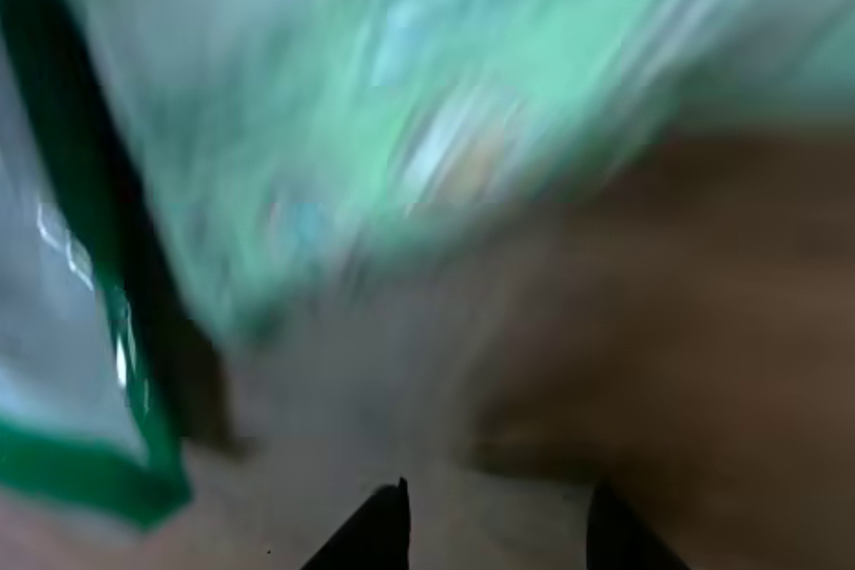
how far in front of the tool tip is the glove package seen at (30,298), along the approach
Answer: About 32 mm
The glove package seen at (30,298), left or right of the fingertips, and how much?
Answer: Left by 92 mm
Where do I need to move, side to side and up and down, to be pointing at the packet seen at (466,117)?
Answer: Left by 4 mm, up by 60 mm
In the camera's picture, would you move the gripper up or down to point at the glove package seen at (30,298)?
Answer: Up
